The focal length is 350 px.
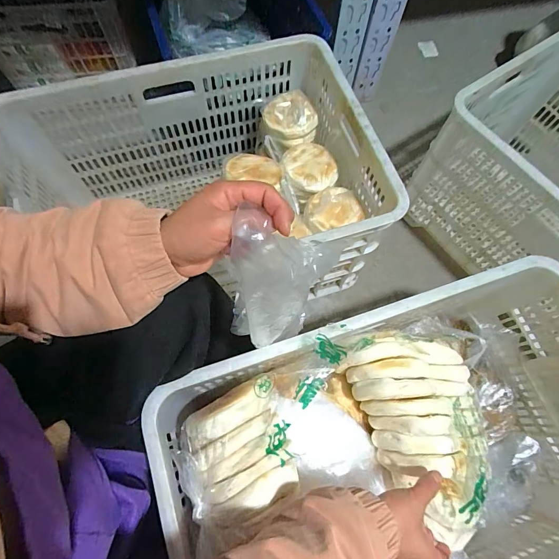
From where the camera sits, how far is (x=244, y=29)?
81.8cm

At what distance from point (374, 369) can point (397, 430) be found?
80 mm

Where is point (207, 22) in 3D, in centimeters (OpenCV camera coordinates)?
(-16.3, -58.4, 79.8)

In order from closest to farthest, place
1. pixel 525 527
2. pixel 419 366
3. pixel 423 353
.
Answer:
pixel 419 366 → pixel 423 353 → pixel 525 527

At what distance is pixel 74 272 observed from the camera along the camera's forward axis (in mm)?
280

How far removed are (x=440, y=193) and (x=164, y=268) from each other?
2.168 ft

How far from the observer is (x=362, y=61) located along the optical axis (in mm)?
871

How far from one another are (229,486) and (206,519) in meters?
0.046

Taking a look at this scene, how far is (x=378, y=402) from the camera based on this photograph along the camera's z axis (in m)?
0.477

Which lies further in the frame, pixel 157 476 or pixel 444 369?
pixel 444 369

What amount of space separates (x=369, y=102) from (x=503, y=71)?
41.4cm

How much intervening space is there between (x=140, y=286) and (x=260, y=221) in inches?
4.50

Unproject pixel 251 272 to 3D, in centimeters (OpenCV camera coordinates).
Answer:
(-2.4, -0.6, 30.9)

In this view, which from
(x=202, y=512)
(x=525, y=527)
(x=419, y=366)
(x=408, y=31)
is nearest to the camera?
(x=202, y=512)

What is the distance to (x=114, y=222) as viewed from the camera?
0.287 metres

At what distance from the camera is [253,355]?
44.2cm

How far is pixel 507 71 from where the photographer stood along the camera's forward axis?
0.639m

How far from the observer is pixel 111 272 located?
283 millimetres

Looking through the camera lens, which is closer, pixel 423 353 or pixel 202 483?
pixel 202 483

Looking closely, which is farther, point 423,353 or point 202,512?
point 423,353

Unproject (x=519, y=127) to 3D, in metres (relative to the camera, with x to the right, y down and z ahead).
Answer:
(0.599, -0.380, 0.889)

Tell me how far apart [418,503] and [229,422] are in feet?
0.716

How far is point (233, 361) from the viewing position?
43.8 cm
